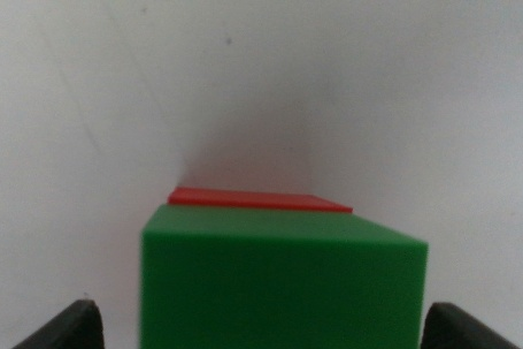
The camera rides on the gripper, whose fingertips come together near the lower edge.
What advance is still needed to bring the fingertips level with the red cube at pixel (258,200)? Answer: 2.3 in
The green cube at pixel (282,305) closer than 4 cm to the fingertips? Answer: Yep
